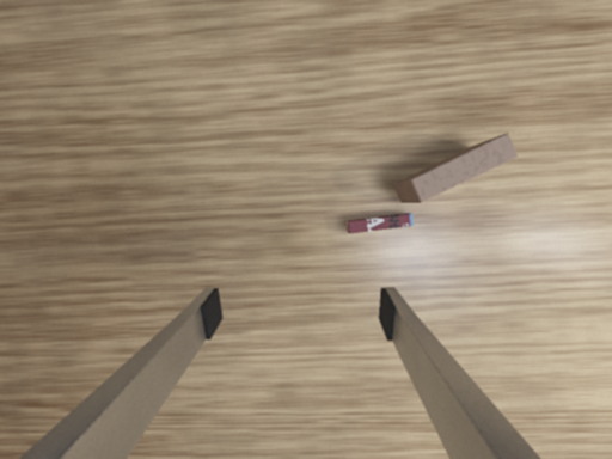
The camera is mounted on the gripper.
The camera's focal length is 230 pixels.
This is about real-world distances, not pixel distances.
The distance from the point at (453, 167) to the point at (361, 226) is 7.6 centimeters.
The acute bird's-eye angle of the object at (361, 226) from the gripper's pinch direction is 6°.
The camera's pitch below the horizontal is 84°.
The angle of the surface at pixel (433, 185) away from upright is 90°.
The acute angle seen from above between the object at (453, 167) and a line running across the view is 26°.
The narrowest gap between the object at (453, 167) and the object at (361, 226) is 0.9 centimeters.
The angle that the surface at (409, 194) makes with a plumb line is 0°.
